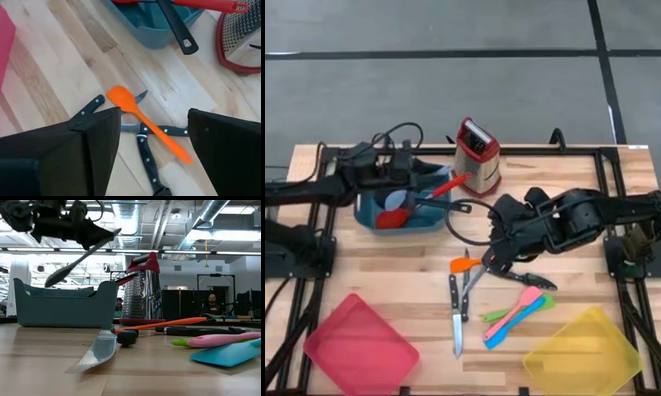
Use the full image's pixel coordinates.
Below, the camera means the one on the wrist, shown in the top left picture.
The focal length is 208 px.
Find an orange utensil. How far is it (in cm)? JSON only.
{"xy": [123, 98], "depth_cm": 42.8}
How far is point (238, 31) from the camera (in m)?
0.386
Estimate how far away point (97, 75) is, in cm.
44.8
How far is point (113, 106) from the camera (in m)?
0.428
